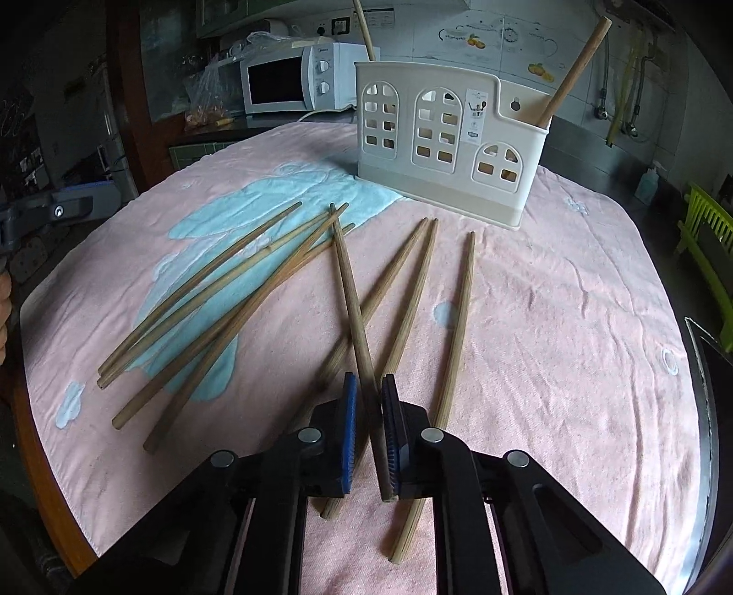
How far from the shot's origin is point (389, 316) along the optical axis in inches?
6.84

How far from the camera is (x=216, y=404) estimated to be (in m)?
0.13

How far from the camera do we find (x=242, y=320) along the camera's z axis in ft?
0.55

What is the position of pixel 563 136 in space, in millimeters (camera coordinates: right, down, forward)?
(699, -620, 668)

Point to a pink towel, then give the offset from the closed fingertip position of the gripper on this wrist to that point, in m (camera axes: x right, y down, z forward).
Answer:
[549, 321], offset (0.129, -0.030, 0.040)

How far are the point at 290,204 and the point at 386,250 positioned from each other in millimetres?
124

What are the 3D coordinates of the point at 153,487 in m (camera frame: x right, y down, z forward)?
(-0.113, 0.093, 0.095)

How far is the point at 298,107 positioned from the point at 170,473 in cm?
99.5

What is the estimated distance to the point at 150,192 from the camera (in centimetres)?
34.2

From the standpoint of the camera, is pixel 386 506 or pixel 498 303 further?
pixel 498 303

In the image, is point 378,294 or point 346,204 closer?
point 378,294

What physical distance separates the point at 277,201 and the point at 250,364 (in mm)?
196

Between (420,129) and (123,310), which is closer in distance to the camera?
(123,310)

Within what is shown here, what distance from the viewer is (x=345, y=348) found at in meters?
0.16

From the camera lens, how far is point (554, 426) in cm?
12.1

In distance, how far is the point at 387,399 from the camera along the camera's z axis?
102mm

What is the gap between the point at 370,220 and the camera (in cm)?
24.6

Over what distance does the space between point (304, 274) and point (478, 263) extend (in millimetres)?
133
